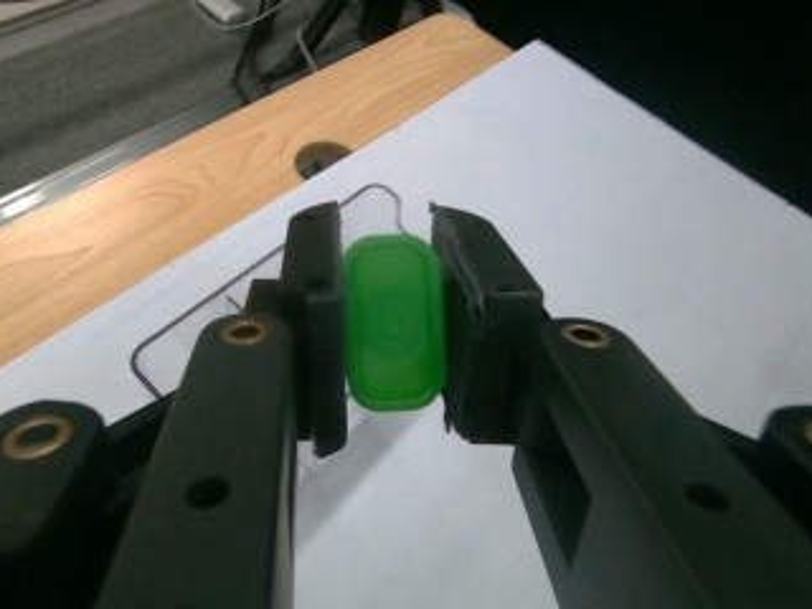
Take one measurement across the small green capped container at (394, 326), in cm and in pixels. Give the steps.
Real size ~ 3.0 cm
Edges: (393, 234), (397, 409)
Apparent size = sqrt((397 - 393)**2 + (409 - 234)**2) = 175 px
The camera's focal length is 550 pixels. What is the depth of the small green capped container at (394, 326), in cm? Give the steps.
Depth = focal length * real size / apparent size = 550 * 3.0 / 175 = 9.4 cm
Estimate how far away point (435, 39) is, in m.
0.51
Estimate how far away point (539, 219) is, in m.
0.38
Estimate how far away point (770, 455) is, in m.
0.06
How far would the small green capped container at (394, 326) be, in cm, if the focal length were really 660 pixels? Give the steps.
Depth = focal length * real size / apparent size = 660 * 3.0 / 175 = 11.3 cm
